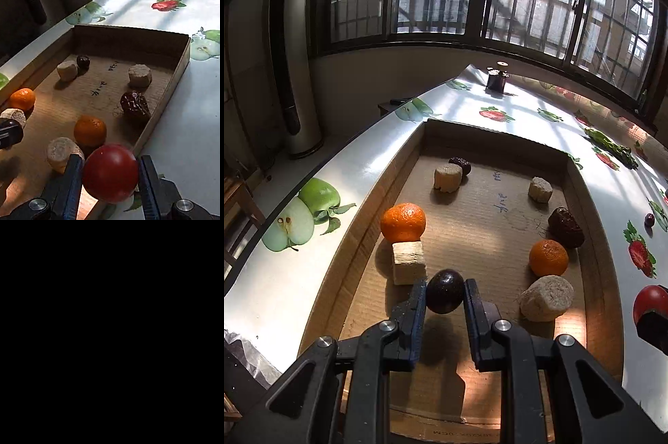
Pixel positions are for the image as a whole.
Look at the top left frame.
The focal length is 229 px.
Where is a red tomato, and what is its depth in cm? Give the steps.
Location: (110, 172)
Edges: (110, 143), (110, 203)
Span in the image = 203 - 143 = 60 px
Actual span ≈ 3.0 cm
Distance = focal length × actual span / span in the image = 229 × 3.0 / 60 = 11.4 cm
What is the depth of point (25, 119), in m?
0.278
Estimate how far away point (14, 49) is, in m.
2.010
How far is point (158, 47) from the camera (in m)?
0.306
